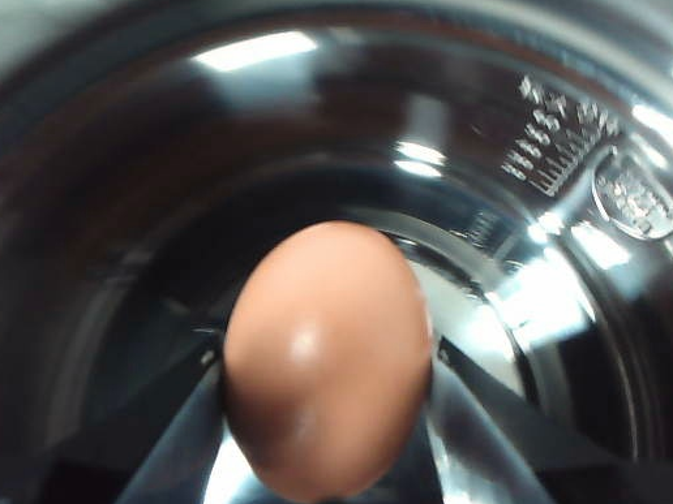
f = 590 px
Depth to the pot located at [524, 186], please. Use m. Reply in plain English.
Measured from the camera, the pot located at [524, 186] is 0.191 m away.
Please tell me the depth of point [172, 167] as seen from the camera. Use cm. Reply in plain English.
The z-distance from the camera to point [172, 167] is 20.1 cm.
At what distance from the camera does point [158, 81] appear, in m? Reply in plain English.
The z-distance from the camera to point [158, 81] is 0.175 m.
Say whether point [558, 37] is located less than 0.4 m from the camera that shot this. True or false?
true
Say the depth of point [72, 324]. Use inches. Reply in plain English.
Relative to the camera, point [72, 324] sits at a depth of 7.7 in.
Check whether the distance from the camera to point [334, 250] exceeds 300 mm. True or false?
false
